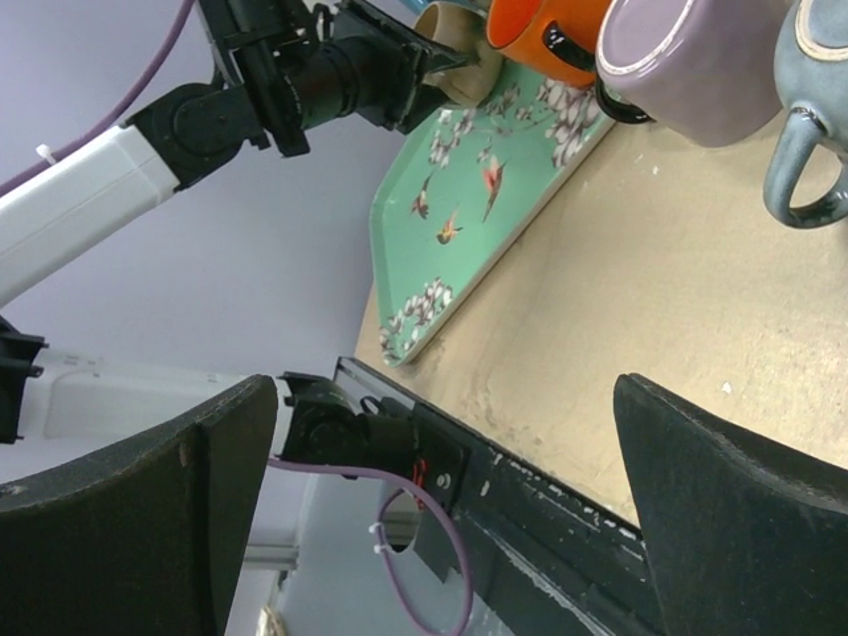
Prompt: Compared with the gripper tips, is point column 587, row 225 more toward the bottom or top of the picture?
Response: Top

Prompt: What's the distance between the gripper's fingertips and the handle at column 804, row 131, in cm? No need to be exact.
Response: Around 19 cm

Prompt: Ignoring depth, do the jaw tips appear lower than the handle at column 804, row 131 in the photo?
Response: Yes

